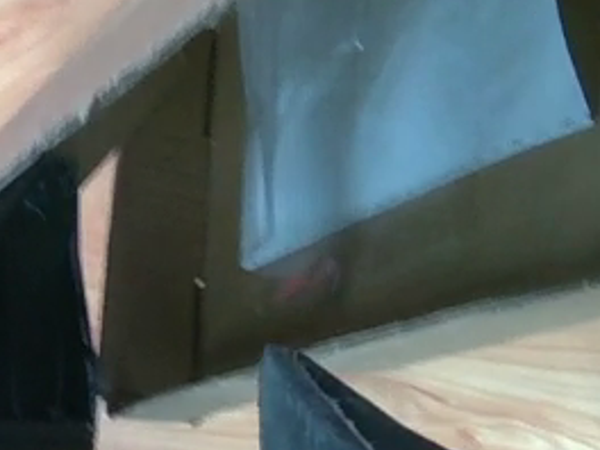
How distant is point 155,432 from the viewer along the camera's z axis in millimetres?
446

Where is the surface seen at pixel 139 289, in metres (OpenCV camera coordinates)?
(-0.052, 0.021, 0.311)

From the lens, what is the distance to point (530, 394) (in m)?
0.299

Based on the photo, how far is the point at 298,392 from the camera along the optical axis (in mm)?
124

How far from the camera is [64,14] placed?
386 millimetres

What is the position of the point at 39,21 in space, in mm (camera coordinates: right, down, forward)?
(-109, -86, 399)

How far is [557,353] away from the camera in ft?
0.947

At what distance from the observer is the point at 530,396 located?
29.9cm

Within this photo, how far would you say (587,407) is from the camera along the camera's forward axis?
289mm

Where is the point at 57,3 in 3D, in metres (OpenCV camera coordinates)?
(-0.098, -0.090, 0.387)

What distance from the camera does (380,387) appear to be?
13.31 inches

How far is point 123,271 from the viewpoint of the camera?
1.029 ft
